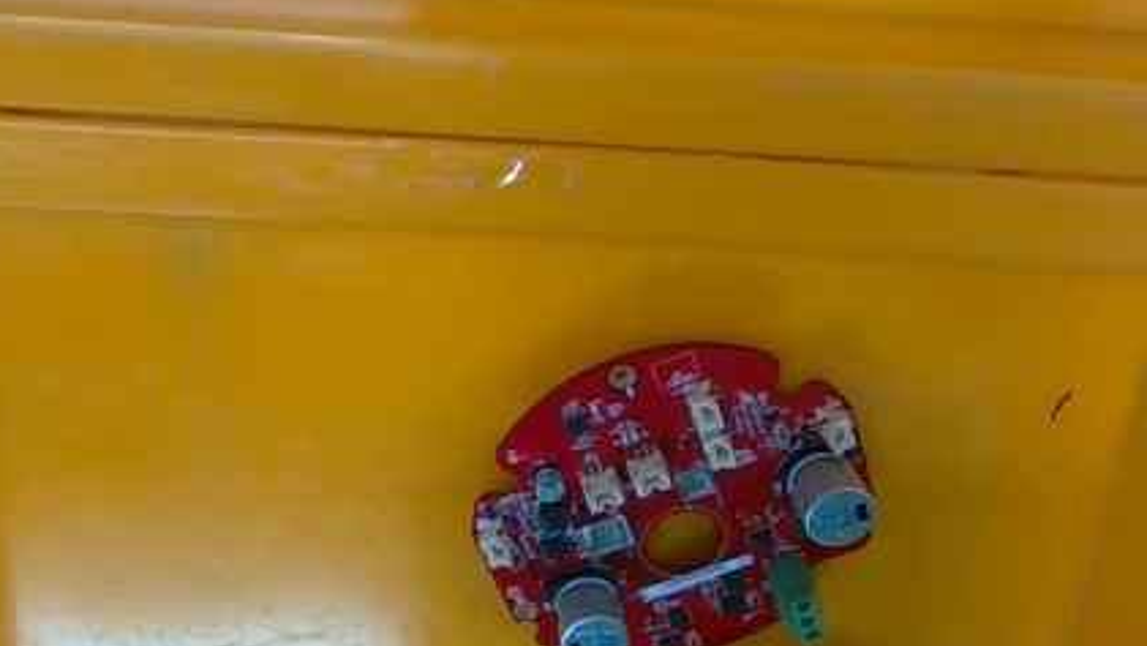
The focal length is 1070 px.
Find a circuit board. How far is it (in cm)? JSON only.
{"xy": [603, 467], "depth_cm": 24.4}
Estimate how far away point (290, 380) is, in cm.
24.9
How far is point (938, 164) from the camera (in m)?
0.168
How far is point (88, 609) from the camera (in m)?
0.272
